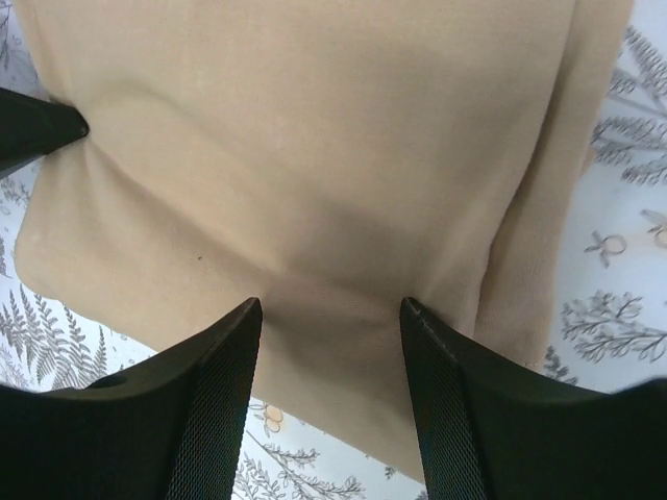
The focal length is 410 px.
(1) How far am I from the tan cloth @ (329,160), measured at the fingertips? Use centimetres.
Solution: 5
